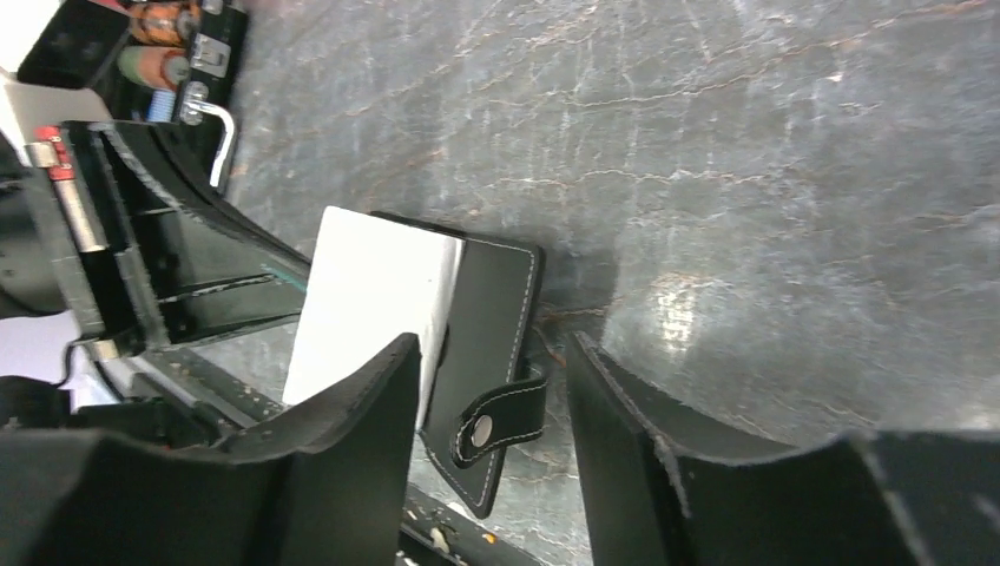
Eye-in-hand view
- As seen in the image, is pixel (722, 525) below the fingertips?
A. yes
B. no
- A. yes
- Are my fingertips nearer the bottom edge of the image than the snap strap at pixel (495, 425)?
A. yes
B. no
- B. no
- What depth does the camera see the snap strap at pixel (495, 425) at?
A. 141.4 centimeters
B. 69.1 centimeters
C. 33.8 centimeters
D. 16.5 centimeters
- D. 16.5 centimeters
